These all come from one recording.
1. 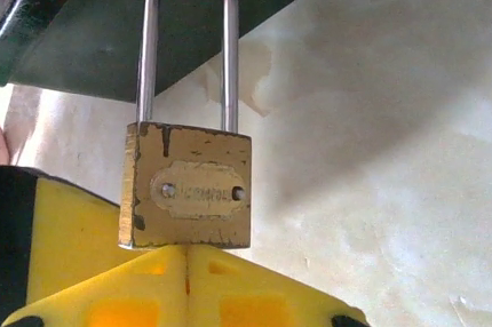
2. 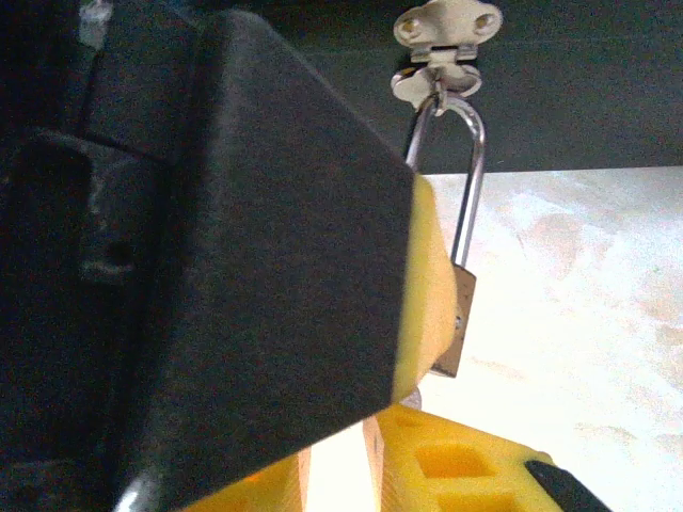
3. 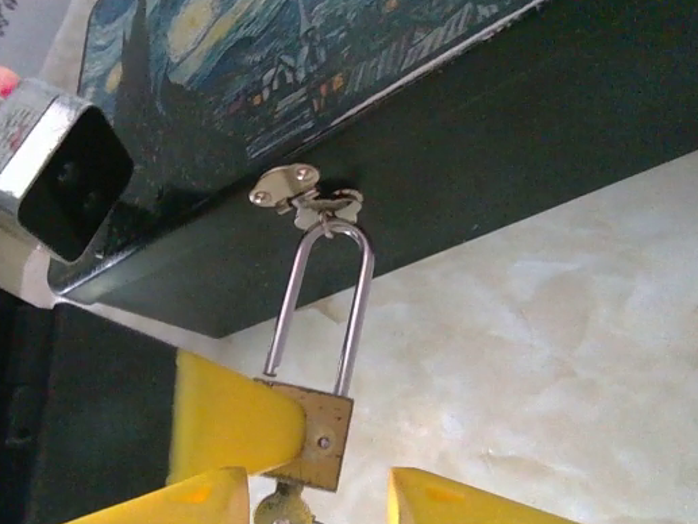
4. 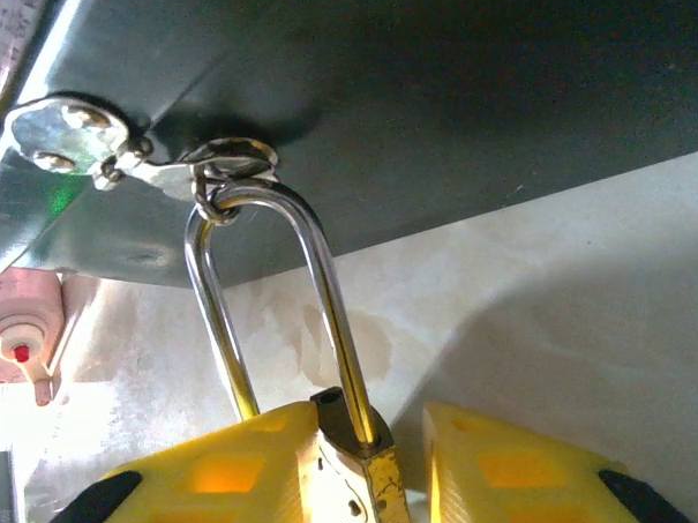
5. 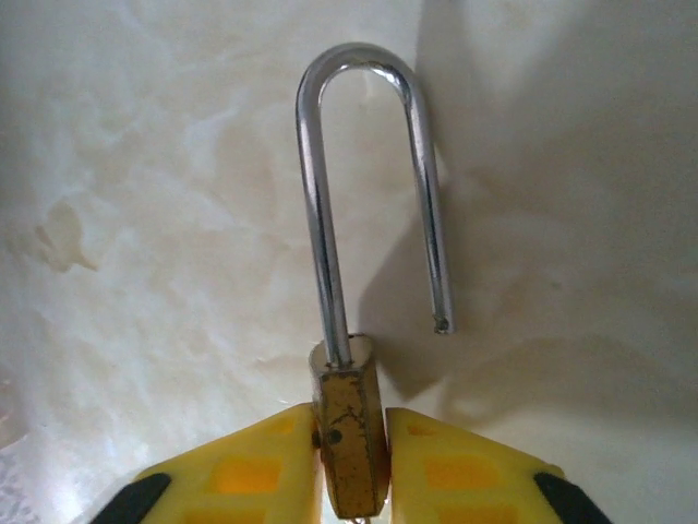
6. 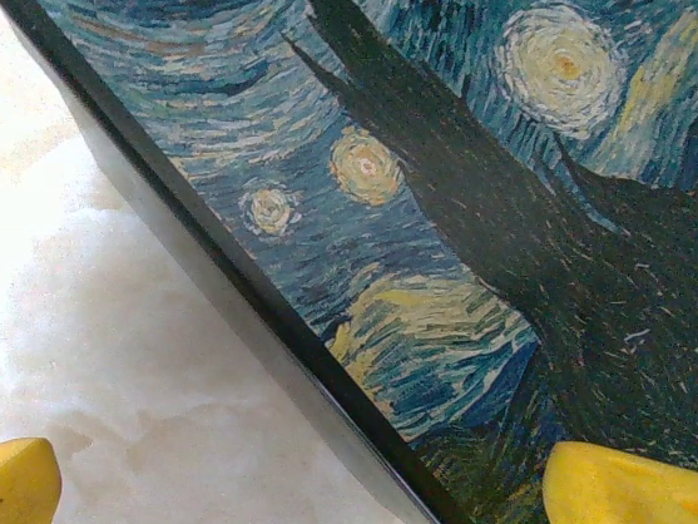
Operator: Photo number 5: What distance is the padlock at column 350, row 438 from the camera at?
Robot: Maybe 0.078 m.
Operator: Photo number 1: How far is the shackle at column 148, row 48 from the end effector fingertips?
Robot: Around 0.049 m to the shackle at column 148, row 48.
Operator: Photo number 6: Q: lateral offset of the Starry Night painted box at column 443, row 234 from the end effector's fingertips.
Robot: Just about 0.031 m right.
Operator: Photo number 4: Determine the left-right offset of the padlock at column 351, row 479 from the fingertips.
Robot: Approximately 0.004 m left.
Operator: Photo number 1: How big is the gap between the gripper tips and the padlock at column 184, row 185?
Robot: 0.017 m in a straight line.
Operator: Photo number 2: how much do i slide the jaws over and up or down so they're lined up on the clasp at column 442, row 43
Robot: Go 0.023 m right and 0.076 m up.
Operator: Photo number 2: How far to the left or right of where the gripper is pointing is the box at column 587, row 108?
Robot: 0.073 m right to line up with the box at column 587, row 108.
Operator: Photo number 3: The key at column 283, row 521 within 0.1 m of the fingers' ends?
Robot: Yes
